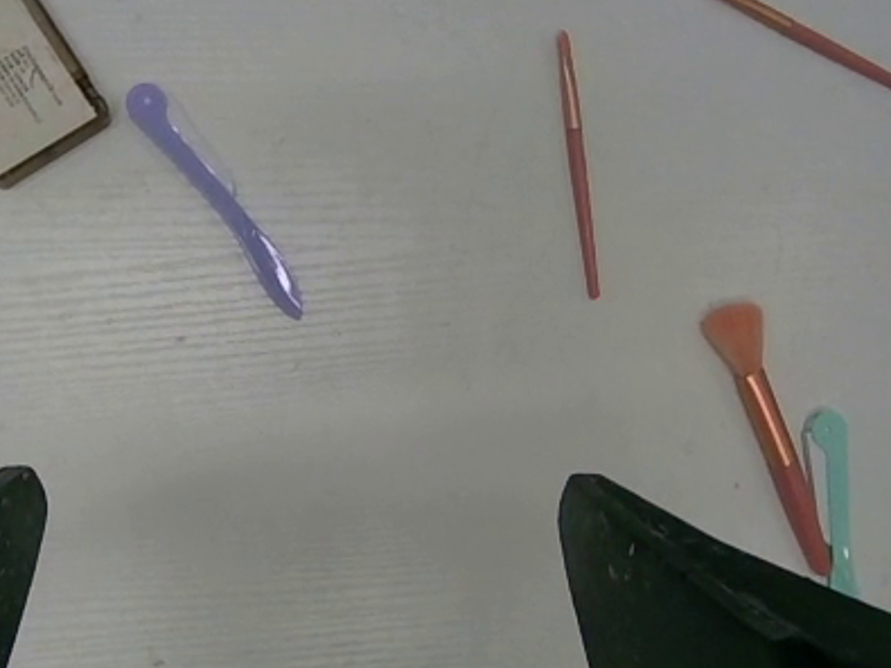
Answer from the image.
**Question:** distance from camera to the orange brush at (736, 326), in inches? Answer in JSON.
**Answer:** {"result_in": 13.8}

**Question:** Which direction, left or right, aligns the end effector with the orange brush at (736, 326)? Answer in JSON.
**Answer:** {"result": "right"}

